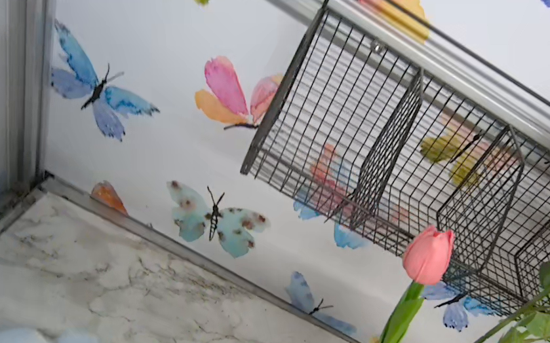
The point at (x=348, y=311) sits 25.7 inches from the camera.
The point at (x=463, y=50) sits 16.8 inches from the camera.
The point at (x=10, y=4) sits 21.4 inches from the camera.
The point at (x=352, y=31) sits 17.7 inches from the camera.
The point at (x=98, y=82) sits 23.1 inches from the camera.
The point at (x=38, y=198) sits 25.1 inches from the camera.
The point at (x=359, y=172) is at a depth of 21.0 inches.
